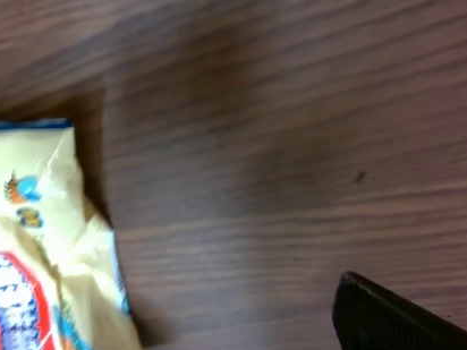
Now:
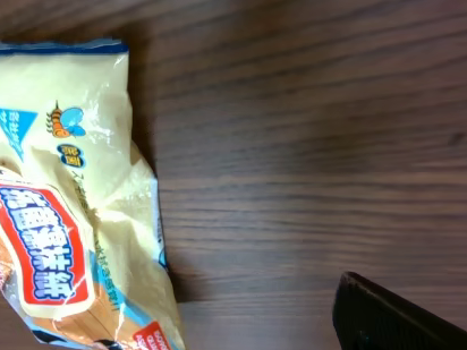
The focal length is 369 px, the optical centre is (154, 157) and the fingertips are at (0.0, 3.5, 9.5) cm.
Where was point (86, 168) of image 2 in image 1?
[45, 228]
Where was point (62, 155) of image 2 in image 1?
[21, 219]
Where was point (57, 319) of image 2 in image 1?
out of view
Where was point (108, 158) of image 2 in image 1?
[64, 217]
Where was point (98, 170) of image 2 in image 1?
[56, 229]
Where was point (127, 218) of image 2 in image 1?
[88, 270]
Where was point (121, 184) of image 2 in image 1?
[79, 240]
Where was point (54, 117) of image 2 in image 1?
[12, 185]
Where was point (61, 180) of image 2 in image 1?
[22, 241]
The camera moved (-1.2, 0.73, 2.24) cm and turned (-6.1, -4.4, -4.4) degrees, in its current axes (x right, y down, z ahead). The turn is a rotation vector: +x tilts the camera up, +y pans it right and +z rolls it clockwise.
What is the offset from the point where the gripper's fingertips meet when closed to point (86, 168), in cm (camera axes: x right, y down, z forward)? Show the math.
Match in image 1: (45, 228)
Lens distortion: small, but the shift is too small to rely on once the turn is undone
Estimated depth ~ 18.0 cm
Right of the camera = (x - centre x) * depth / focal length = (86 - 154) * 18.0 / 369 = -3.3 cm
Down from the camera = (y - centre y) * depth / focal length = (168 - 157) * 18.0 / 369 = 0.5 cm
Offset = (right, down, depth) - fingertips = (-3.3, 0.5, 18.0) - (0.0, 3.5, 9.5) = (-3.3, -3.0, 8.5) cm
Between the fingers? no
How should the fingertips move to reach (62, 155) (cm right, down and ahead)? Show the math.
Match in image 1: (21, 219)
Lens distortion: small
With the camera's turn undone = (21, 219) rotated by (6.1, 4.4, 4.4) degrees = (51, 169)
Parallax in y = 169 - 155 = 14 px
Pixels from centre = 169 - 157 = 12 px
Depth = (focal length * move down - pixels from centre * move ahead) / parallax = (369 * 0.73 - 12 * 2.24) / 14 = (269.37 - 26.88) / 14 = 242.49 / 14 = 17.3 cm
Right of the camera = (x - centre x) * depth / focal length = (62 - 154) * 17.3 / 369 = -4.3 cm
Down from the camera = (y - centre y) * depth / focal length = (155 - 157) * 17.3 / 369 = -0.1 cm
Offset = (right, down, depth) - fingertips = (-4.3, -0.1, 17.3) - (0.0, 3.5, 9.5) = (-4.3, -3.6, 7.8) cm
Between the fingers? no
